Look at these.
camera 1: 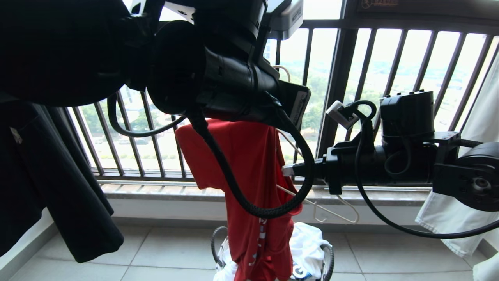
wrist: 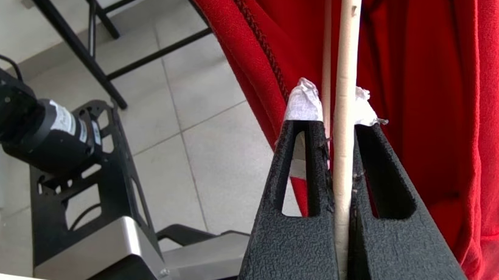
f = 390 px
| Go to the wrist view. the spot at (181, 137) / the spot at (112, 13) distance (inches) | 27 |
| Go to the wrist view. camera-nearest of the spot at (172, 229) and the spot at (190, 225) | spot at (172, 229) |
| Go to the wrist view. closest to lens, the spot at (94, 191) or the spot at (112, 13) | spot at (94, 191) |
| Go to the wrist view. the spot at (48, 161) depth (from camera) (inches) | 22 |
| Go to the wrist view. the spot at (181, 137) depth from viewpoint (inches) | 48 |
